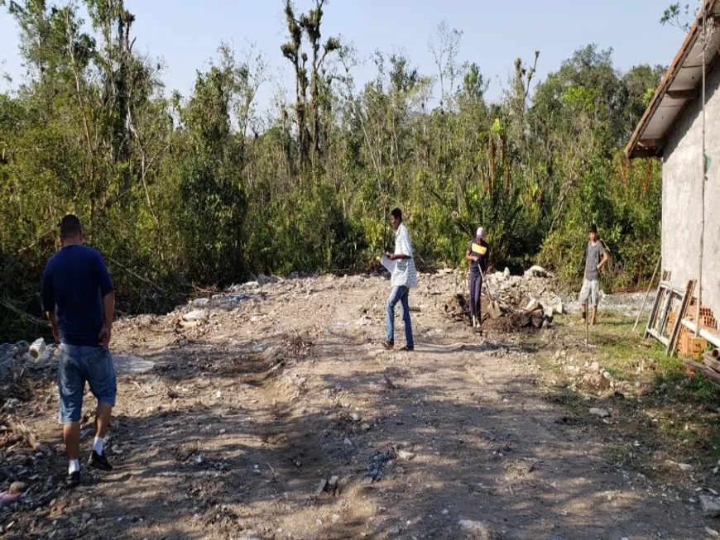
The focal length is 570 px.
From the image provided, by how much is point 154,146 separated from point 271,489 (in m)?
12.9

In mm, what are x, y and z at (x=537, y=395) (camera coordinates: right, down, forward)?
(2013, 1427, 6520)

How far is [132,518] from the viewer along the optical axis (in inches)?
149

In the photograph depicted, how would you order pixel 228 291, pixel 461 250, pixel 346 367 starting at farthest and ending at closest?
pixel 461 250 → pixel 228 291 → pixel 346 367

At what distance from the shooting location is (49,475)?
4379mm

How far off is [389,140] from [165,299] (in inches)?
443

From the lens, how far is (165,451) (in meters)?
4.77

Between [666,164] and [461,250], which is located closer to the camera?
[666,164]

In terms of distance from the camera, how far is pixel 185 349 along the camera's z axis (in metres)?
8.50

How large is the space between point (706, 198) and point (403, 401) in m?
5.02

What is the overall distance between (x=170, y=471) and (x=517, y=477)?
265cm

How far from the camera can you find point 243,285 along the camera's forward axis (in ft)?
45.3

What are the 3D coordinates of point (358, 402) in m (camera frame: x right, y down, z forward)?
(-0.01, 1.36, 5.90)

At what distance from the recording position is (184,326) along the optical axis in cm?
1038

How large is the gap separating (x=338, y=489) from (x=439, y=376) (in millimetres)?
2988

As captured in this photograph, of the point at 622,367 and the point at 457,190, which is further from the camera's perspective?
the point at 457,190

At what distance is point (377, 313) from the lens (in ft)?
35.7

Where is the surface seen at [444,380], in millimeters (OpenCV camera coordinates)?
(1012, 1322, 6855)

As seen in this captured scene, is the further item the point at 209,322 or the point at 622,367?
the point at 209,322

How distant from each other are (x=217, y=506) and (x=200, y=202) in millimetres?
10808

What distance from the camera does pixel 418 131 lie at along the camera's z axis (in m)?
23.8

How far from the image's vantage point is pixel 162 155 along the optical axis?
15039 millimetres

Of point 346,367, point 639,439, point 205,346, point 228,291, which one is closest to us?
point 639,439
